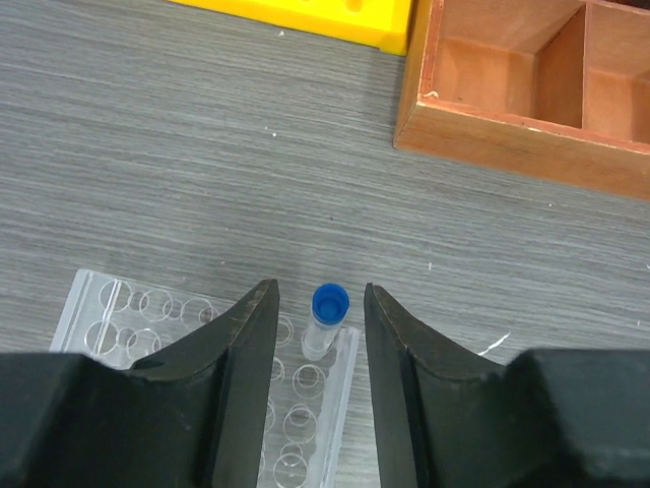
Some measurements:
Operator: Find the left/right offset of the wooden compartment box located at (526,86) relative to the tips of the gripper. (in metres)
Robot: right by 0.132 m
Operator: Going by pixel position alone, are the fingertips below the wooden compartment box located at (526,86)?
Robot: yes
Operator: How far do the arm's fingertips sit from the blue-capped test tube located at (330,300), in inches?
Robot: ~0.7 in
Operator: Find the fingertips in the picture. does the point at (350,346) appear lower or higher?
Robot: lower
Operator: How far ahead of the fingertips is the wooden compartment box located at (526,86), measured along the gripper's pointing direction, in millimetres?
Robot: ~160 mm
